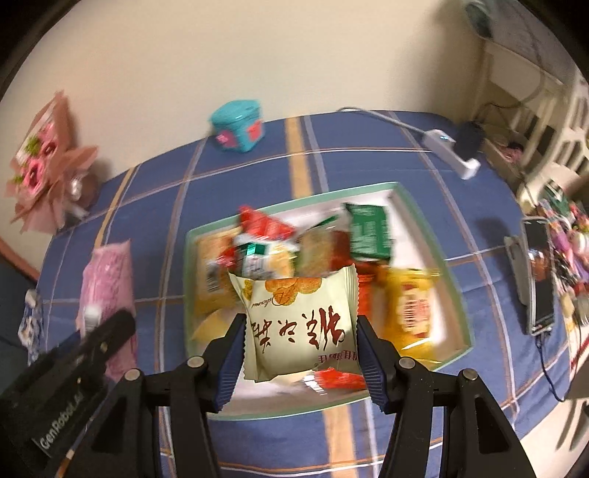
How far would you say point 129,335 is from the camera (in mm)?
107

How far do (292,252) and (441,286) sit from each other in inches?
6.93

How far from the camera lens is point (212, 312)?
234 mm

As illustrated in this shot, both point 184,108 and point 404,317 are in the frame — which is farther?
point 184,108

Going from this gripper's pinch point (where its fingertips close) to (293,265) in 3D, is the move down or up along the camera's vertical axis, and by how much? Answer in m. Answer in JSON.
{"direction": "up", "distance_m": 0.030}

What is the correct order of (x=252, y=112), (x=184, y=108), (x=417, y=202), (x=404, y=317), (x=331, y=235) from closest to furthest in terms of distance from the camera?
(x=404, y=317) < (x=331, y=235) < (x=417, y=202) < (x=252, y=112) < (x=184, y=108)

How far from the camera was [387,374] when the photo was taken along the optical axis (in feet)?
0.220

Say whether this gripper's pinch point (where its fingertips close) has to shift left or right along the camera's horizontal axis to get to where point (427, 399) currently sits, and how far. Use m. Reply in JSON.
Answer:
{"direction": "right", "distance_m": 0.039}

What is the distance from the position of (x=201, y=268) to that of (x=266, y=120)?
15.12 inches

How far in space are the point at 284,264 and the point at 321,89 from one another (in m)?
0.407

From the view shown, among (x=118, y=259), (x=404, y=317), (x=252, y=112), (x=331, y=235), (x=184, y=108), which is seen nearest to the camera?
(x=118, y=259)

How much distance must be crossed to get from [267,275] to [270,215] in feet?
0.327

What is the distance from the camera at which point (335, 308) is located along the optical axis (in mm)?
110

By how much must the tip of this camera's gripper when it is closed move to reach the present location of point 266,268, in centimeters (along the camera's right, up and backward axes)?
(-3.2, 2.7, -8.8)

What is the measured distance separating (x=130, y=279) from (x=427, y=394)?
168 mm

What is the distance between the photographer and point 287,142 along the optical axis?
38.5 centimetres

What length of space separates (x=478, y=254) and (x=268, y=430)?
34.4 centimetres

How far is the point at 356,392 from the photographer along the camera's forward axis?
19.0cm

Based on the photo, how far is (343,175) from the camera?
0.327 m

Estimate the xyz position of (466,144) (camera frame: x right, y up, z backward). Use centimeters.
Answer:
(28.4, 19.3, -26.9)

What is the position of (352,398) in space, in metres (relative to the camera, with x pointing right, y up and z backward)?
(0.050, -0.128, -0.177)

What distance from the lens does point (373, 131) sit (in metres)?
0.383

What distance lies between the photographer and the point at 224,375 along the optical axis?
0.072 meters

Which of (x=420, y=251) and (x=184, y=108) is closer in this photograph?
(x=420, y=251)

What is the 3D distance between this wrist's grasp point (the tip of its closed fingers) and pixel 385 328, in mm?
117

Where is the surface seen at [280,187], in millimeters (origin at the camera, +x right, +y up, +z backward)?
(-27, 108, -329)

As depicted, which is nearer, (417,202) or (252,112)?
(417,202)
